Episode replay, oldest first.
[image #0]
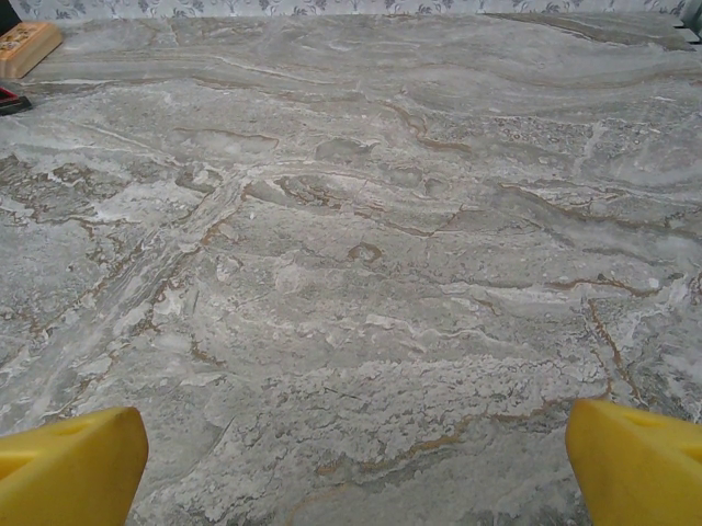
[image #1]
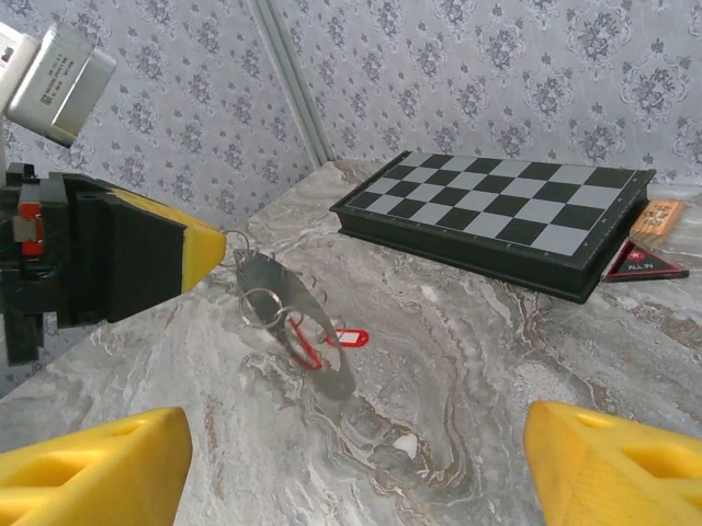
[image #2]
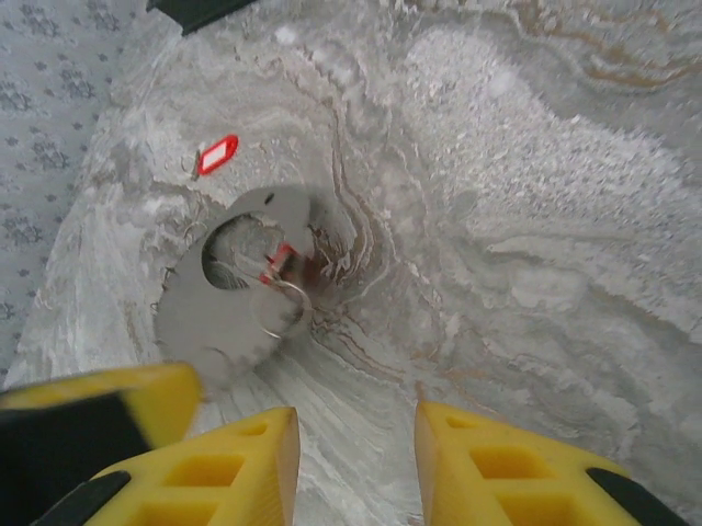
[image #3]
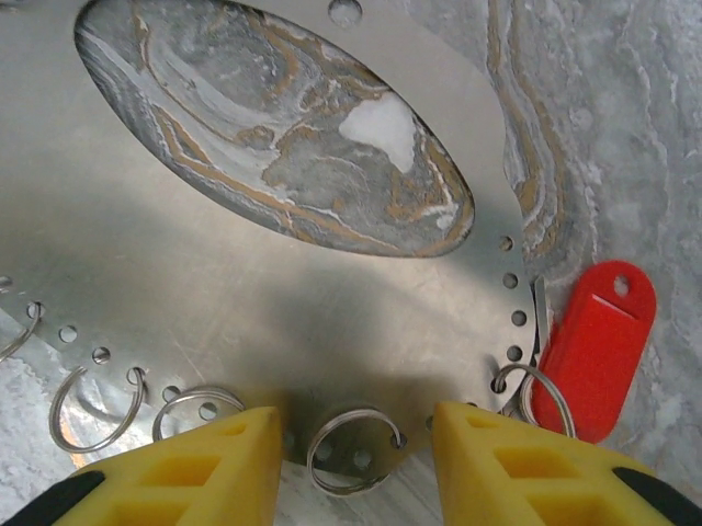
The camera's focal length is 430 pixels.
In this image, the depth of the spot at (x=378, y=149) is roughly four inches.
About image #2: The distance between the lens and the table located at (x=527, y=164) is seven inches.
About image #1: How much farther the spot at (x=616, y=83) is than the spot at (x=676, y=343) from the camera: six inches.
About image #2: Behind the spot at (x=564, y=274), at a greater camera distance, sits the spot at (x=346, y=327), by two inches.
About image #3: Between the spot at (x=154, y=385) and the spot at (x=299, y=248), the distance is two inches.
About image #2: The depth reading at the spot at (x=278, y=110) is twelve inches.
